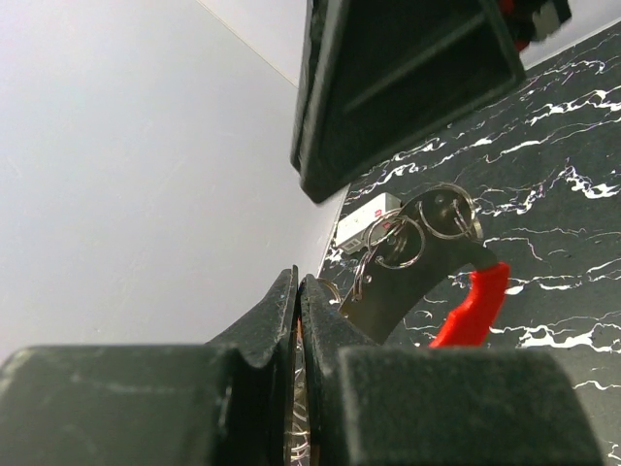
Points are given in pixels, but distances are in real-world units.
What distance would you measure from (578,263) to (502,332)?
0.09 m

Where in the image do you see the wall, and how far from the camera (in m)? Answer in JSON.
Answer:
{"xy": [165, 194], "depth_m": 0.614}

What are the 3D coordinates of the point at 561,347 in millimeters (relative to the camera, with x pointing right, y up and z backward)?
(220, -95, -321)

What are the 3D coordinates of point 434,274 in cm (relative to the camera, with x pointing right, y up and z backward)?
(5.5, -1.6, -16.0)

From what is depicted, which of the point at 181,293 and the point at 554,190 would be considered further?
the point at 181,293

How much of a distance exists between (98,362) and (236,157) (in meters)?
0.69

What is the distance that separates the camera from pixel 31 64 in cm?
53.6

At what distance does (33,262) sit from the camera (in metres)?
0.50

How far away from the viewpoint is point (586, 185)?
1.235ft

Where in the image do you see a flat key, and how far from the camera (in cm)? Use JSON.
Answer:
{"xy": [398, 285], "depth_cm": 15.7}

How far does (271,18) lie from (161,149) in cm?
30.8

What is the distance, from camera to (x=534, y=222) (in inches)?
15.87

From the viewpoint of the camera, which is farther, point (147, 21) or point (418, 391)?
point (147, 21)

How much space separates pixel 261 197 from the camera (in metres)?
0.71

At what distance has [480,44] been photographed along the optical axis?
0.12 metres

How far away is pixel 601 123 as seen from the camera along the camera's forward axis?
0.40 metres

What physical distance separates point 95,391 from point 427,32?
128 millimetres

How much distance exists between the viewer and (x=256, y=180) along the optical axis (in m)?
0.71

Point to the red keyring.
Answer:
(473, 306)

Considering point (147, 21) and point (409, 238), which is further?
point (147, 21)
